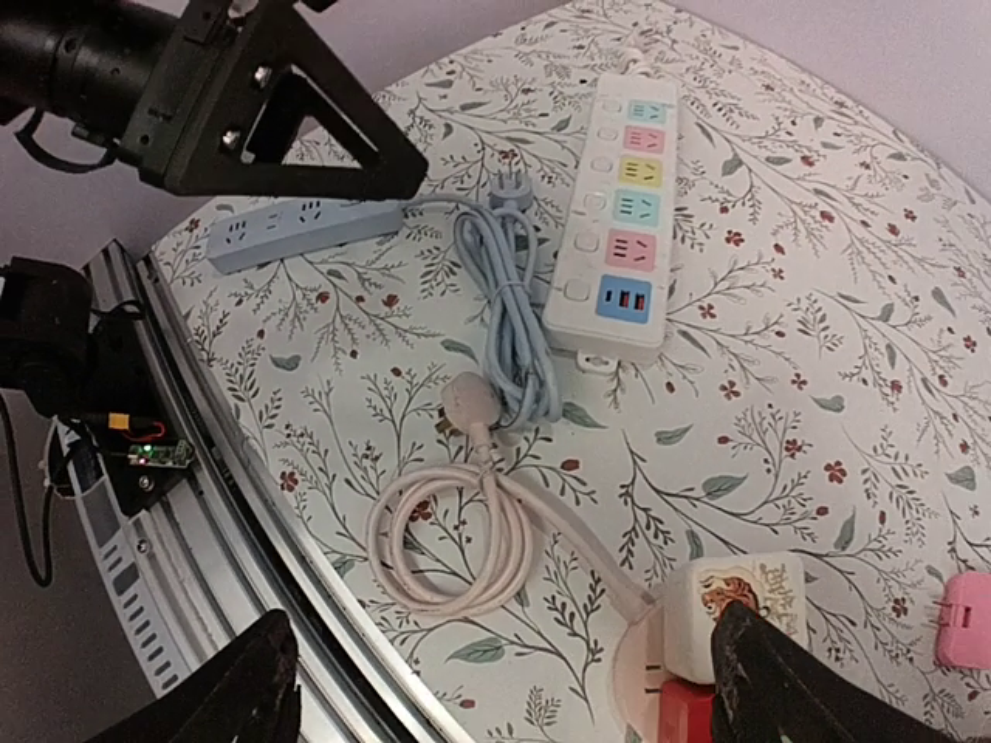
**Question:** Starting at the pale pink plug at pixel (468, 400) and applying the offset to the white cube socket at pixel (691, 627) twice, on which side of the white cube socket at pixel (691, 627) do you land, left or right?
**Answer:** right

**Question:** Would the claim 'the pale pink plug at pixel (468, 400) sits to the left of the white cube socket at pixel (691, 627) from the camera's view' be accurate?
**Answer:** yes

